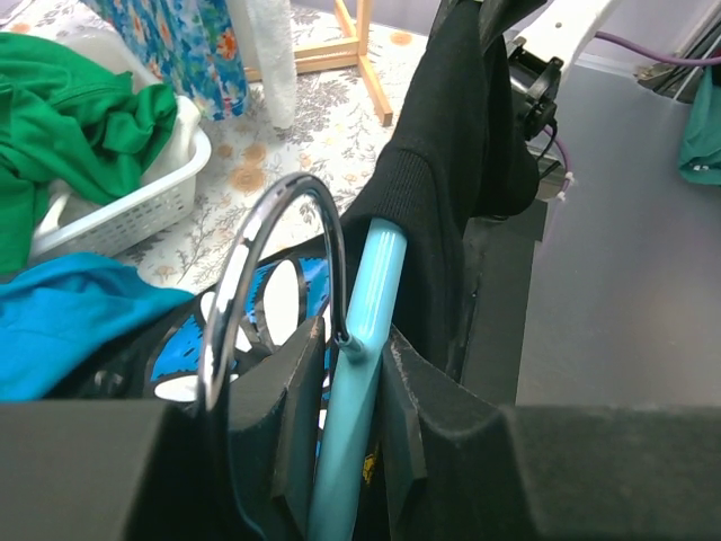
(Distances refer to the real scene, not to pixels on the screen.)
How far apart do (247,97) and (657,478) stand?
0.47m

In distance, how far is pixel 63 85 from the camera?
0.36 meters

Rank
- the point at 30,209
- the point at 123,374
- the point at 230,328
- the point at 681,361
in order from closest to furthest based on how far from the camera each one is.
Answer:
the point at 230,328
the point at 123,374
the point at 30,209
the point at 681,361

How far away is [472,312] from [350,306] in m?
0.38

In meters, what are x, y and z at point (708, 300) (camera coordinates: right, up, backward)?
(0.413, -0.030, -0.506)

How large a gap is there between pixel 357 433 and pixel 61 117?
1.236 feet

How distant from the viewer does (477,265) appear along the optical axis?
0.51 m

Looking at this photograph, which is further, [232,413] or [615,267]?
[615,267]

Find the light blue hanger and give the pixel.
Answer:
(371, 283)

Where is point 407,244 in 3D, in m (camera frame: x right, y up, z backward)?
(0.018, 0.010, -0.141)

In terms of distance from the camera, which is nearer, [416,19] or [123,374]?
[123,374]

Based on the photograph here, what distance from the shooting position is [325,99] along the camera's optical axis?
2.064 ft

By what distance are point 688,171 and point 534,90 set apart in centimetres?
31.0

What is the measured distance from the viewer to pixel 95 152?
1.298 feet

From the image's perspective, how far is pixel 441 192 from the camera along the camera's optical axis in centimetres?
15.5

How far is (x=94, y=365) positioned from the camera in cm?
33.2

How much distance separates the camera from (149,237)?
0.50 metres

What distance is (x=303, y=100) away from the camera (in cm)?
62.5
